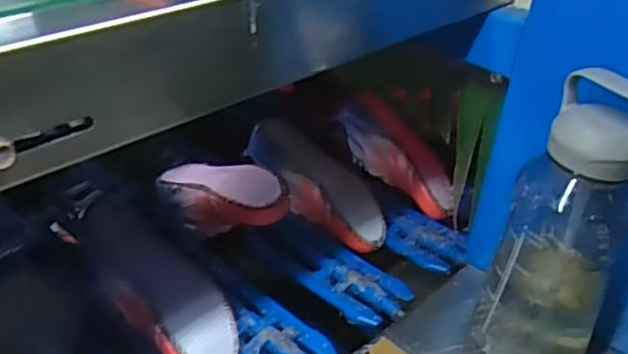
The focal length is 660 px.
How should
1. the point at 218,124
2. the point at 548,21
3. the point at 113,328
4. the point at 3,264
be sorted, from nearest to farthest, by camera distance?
the point at 548,21 → the point at 113,328 → the point at 3,264 → the point at 218,124

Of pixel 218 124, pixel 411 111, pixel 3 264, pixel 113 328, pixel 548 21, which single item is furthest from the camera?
pixel 218 124

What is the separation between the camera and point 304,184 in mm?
900

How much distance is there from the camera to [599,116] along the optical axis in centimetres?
55.4

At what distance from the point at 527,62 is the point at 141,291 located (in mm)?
472

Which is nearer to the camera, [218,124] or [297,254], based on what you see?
[297,254]

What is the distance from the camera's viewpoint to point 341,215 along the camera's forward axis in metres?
0.89

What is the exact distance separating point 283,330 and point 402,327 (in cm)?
13.4

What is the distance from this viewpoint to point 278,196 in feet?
2.46

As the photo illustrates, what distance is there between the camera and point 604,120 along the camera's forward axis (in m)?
0.55

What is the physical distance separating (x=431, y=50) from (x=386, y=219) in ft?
0.86

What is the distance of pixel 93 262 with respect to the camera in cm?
74.4

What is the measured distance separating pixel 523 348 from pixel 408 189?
13.42 inches

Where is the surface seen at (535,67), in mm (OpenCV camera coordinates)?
(226, -112, 675)

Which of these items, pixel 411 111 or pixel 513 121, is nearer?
pixel 513 121

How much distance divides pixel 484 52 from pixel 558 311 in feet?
0.93

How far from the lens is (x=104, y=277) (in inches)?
28.81

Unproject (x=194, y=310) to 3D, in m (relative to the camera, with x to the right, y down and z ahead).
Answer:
(-0.127, 0.141, 0.701)

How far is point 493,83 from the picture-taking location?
749mm

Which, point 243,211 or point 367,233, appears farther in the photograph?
point 367,233

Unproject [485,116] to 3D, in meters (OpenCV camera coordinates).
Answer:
(0.203, -0.072, 0.783)

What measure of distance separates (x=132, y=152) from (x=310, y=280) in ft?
1.33

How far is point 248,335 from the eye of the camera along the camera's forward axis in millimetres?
735
